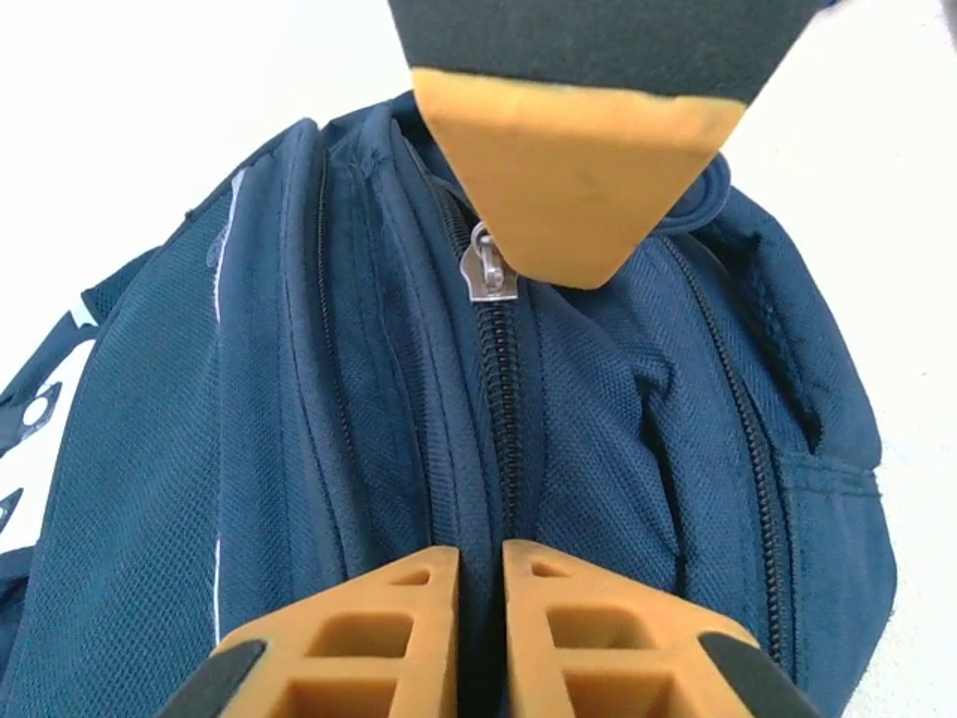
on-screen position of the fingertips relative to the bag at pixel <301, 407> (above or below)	Below.
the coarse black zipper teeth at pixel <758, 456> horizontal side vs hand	Right.
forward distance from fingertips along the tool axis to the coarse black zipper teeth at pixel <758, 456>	2 centimetres.
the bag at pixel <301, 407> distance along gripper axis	3 centimetres.
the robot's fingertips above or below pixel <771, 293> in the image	Below.
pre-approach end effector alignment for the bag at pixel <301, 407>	4 centimetres left; 1 centimetre up.
